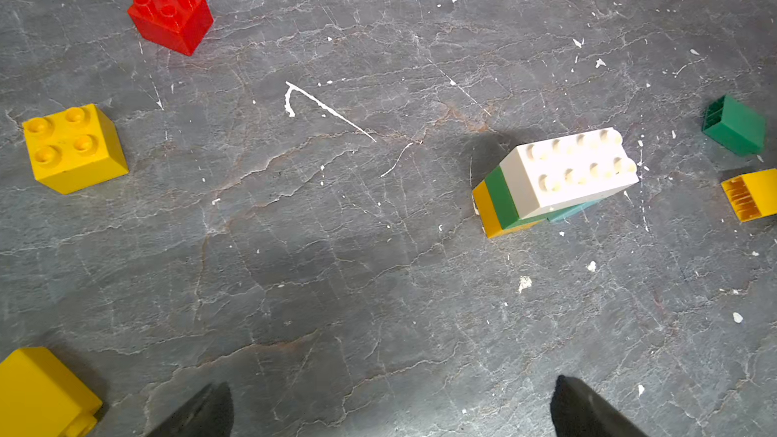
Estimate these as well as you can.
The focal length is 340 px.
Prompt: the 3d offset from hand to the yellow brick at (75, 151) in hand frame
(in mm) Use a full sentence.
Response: The hand-frame displacement from the fingertips to the yellow brick at (75, 151) is 155 millimeters left, 40 millimeters up and 97 millimeters forward.

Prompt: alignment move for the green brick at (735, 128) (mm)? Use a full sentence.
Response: Aligning the claw with the green brick at (735, 128) in the gripper frame takes 275 millimeters right and 24 millimeters up.

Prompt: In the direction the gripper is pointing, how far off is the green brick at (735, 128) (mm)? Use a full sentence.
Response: The fingertips would draw level with the green brick at (735, 128) after a forward move of 206 millimeters.

